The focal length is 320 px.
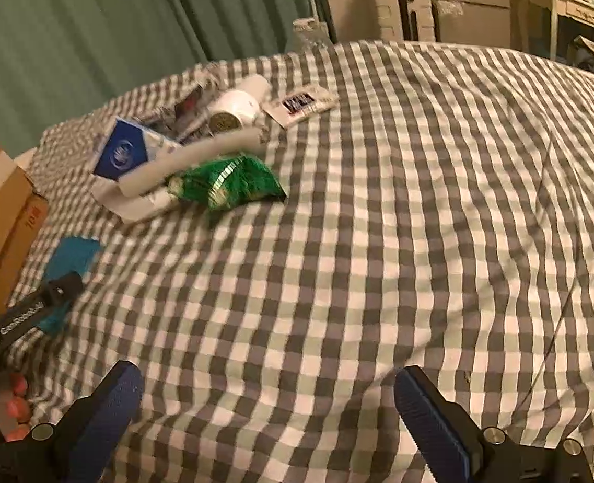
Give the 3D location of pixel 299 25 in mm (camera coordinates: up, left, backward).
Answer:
(980, -34, -1218)

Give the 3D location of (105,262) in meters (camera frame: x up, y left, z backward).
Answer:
(-0.015, 0.160, -0.235)

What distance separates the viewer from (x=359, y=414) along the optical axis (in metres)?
0.13

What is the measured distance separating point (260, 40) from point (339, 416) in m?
2.13

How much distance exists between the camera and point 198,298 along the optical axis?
0.19 metres

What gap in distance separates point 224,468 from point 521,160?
0.28 m

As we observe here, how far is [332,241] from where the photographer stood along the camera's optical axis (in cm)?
19.3

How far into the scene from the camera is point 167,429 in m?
0.14

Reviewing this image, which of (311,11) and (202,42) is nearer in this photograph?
(311,11)

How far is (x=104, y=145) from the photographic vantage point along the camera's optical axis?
21.9 cm

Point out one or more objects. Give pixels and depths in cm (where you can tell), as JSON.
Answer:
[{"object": "green packet", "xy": [230, 182], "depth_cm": 20.7}, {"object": "small sachet", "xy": [299, 104], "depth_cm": 29.5}, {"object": "pack", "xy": [74, 258], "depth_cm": 24.7}, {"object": "white tube", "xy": [191, 162]}, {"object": "white bottle", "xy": [235, 106], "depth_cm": 26.2}, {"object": "desk", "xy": [579, 10]}]

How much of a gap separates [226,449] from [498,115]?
1.052ft

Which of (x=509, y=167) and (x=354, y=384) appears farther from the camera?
(x=509, y=167)

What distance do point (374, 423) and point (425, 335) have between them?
2.03 inches

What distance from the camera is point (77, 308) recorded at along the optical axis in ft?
0.68

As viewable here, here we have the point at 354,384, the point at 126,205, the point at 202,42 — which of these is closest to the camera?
the point at 354,384

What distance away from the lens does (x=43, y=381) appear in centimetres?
17.5

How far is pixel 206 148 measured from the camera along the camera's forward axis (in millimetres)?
248
